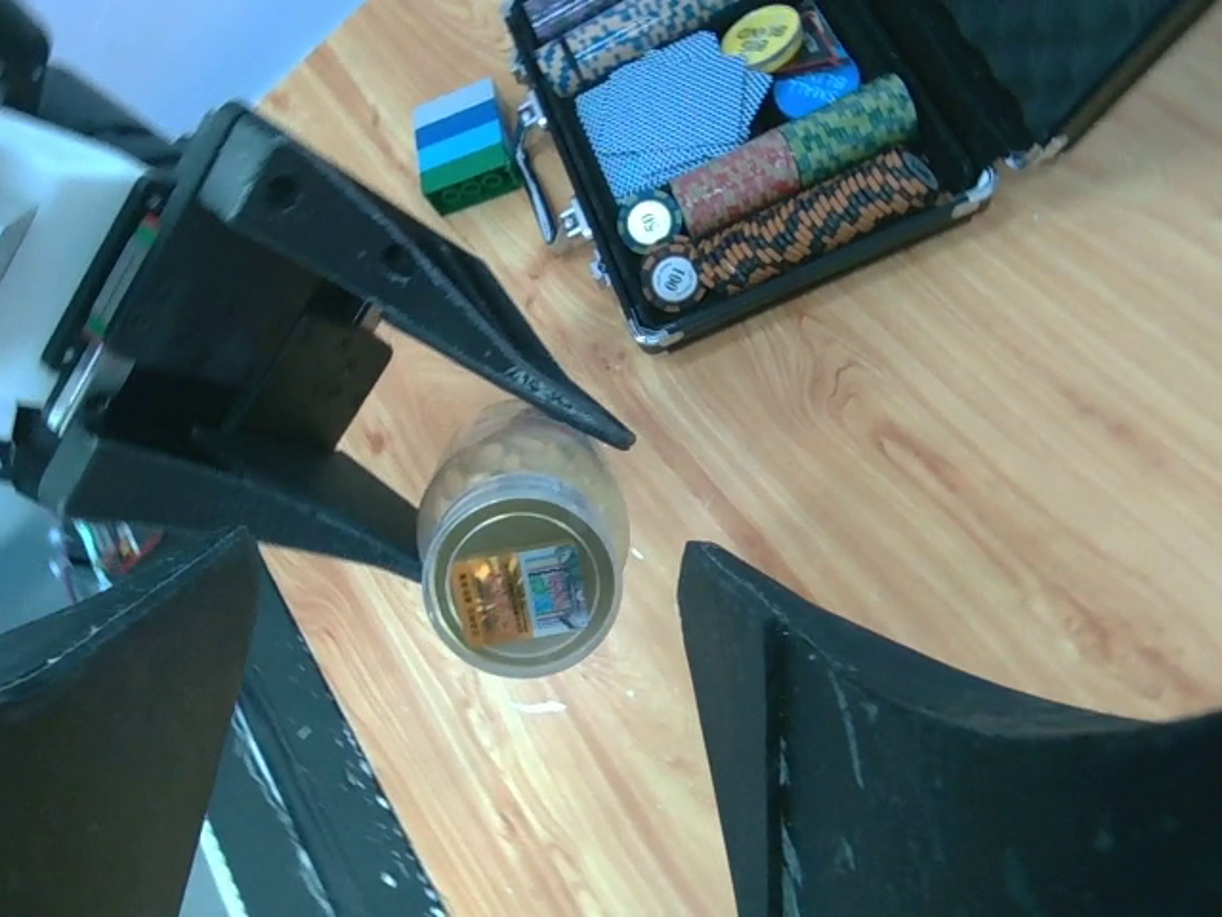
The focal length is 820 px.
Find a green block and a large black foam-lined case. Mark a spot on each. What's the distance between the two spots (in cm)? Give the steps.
Green block: pixel (480, 176), depth ≈ 56.7 cm
Large black foam-lined case: pixel (1014, 67), depth ≈ 42.3 cm
Gap in the image plane ≈ 28.2 cm
Depth gap = 56.7 - 42.3 = 14.4 cm
Distance = sqrt(gap in the image plane^2 + depth gap^2) = sqrt(28.2^2 + 14.4^2) = 31.7 cm
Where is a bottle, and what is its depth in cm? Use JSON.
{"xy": [526, 514], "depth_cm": 16.0}
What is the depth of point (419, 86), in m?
0.644
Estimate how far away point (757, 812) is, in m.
0.100
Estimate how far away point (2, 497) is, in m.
0.692
